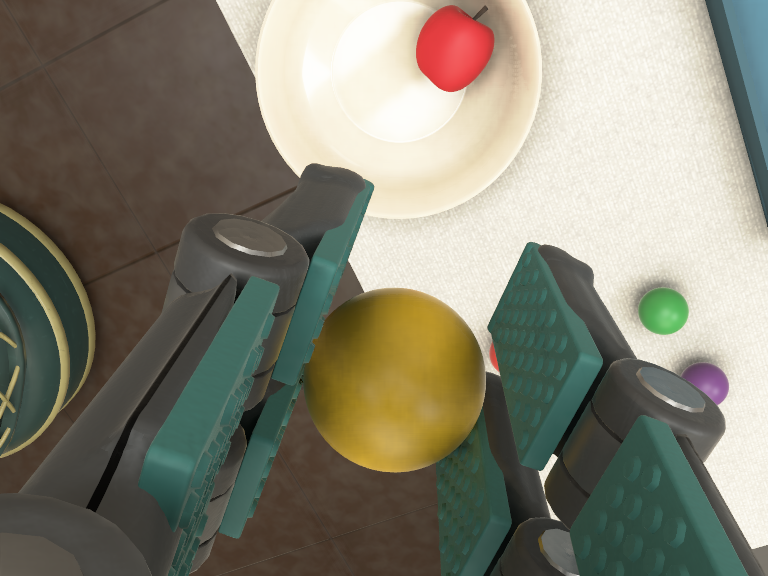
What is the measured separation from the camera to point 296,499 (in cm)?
166.0

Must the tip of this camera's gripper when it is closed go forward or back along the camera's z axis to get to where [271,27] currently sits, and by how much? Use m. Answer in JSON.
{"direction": "forward", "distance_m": 0.286}

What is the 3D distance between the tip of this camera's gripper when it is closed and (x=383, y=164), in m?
0.360

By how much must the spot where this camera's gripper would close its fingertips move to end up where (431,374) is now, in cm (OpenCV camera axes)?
(0.4, 0.1, -1.2)

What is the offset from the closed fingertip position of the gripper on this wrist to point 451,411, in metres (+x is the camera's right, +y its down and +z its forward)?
(0.008, 0.007, -0.010)

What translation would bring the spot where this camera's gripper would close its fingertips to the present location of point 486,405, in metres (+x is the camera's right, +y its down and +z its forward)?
(0.016, 0.009, 0.006)

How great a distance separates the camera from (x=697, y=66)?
0.453 meters

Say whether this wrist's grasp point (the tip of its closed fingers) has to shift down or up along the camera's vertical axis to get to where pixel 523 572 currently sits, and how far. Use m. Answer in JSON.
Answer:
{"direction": "down", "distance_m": 0.027}

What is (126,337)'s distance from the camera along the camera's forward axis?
4.978 ft

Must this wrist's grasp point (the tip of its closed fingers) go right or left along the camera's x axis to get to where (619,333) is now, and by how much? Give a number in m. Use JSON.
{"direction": "right", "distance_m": 0.033}

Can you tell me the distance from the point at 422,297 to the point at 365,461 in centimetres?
3.0

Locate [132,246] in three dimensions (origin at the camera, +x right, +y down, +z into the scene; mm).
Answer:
(-511, -84, 1435)

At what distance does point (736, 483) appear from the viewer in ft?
1.885

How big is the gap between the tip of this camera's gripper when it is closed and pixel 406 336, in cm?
1.2

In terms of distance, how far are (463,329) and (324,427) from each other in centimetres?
3.0

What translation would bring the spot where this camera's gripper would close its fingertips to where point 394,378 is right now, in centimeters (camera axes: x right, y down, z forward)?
(-0.2, 0.1, -1.3)

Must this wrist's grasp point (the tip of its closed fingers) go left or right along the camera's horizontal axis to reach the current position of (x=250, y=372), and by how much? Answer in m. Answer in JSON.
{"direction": "left", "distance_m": 0.016}

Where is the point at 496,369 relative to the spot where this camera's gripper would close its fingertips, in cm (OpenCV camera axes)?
(7.9, 4.6, 39.1)

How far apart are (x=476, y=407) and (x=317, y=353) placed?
0.029m

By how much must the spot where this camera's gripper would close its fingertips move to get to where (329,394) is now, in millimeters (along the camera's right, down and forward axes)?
(-13, 4, -9)
